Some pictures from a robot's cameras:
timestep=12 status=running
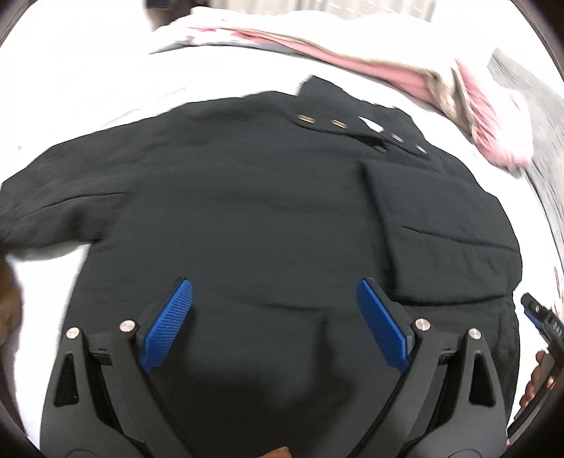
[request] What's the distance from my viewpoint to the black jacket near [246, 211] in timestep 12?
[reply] The distance from the camera to the black jacket near [246, 211] in timestep 12 is 16.6 cm.
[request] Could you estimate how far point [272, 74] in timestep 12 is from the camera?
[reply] The distance from the camera to point [272, 74] in timestep 12 is 39.5 cm.
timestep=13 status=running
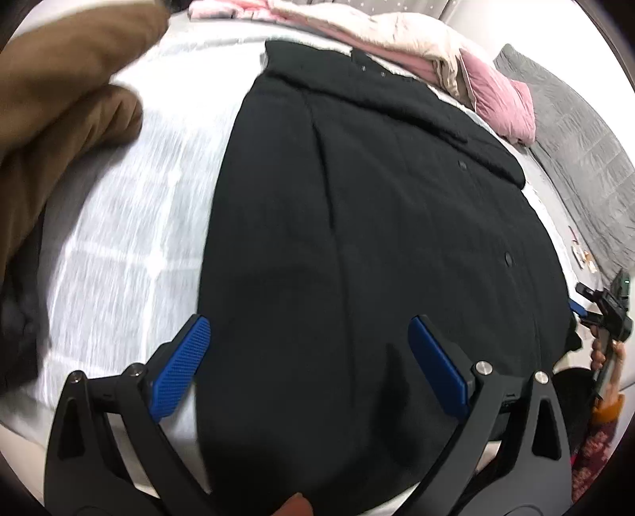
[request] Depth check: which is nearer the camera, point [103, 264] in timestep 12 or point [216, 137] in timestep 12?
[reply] Between point [103, 264] in timestep 12 and point [216, 137] in timestep 12, the one closer to the camera is point [103, 264] in timestep 12.
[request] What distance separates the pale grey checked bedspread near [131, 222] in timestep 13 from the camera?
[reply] The distance between the lens and the pale grey checked bedspread near [131, 222] in timestep 13 is 11.7 cm.
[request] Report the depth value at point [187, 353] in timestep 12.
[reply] Point [187, 353] in timestep 12 lies at roughly 10.9 cm from the camera.
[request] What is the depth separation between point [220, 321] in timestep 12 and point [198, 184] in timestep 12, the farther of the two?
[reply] Relative to the camera, point [198, 184] in timestep 12 is deeper than point [220, 321] in timestep 12 by 5.1 cm.
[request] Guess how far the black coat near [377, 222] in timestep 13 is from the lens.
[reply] Along the camera's viewing axis, the black coat near [377, 222] in timestep 13 is 16.3 cm out.
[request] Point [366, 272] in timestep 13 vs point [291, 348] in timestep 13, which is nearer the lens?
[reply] The nearer to the camera, of point [366, 272] in timestep 13 and point [291, 348] in timestep 13, is point [291, 348] in timestep 13.
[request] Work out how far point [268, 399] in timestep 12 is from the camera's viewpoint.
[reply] Relative to the camera, point [268, 399] in timestep 12 sits at a depth of 10.0 cm.
